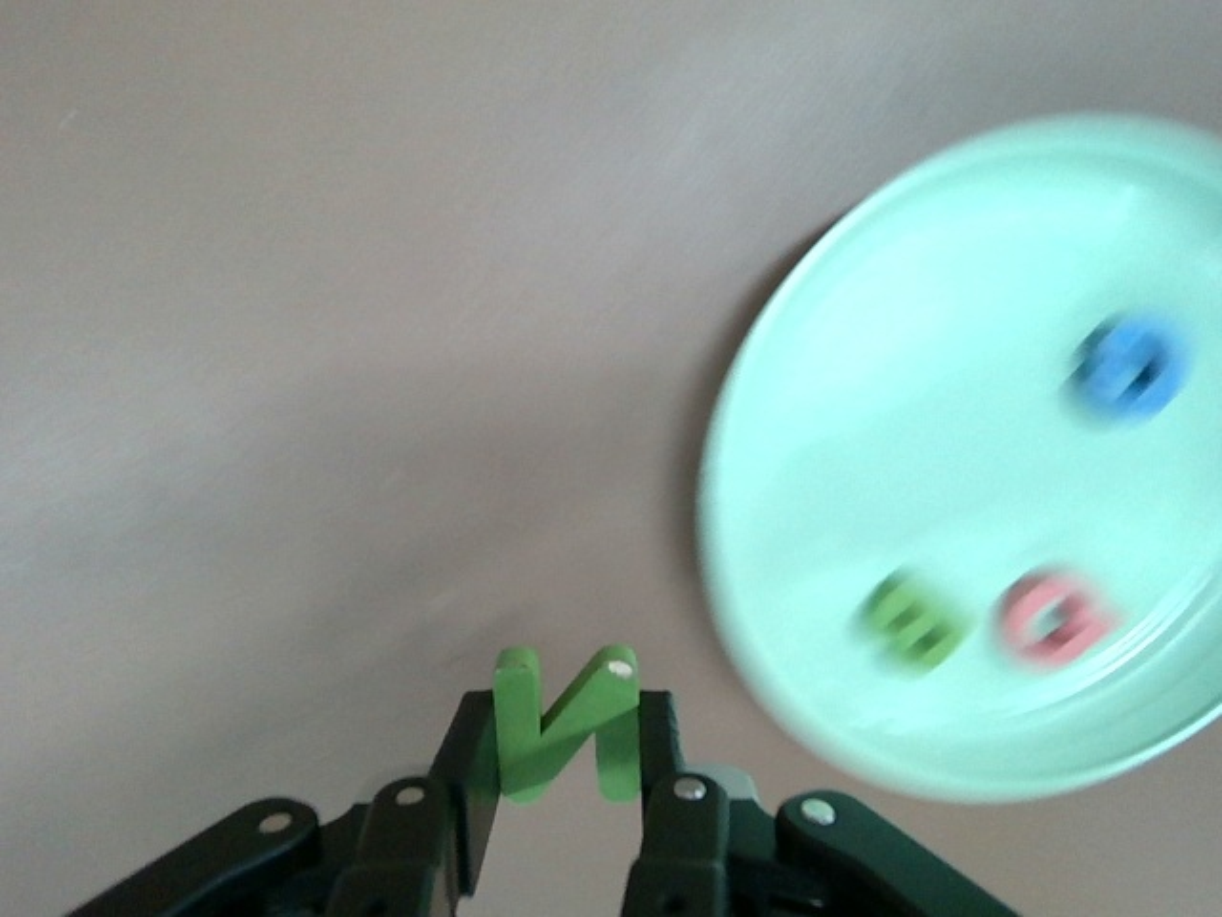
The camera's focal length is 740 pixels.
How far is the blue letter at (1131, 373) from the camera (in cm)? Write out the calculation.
Actual span ≈ 3.2 cm
Edges: (1131, 314), (1131, 417)
Span in pixels = 417 - 314 = 103 px
Depth = focal length · actual span / span in pixels = 740 · 3.2 / 103 = 23.0 cm
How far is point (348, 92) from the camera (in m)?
0.206
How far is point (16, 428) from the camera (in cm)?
21.9
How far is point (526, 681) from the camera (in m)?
0.148
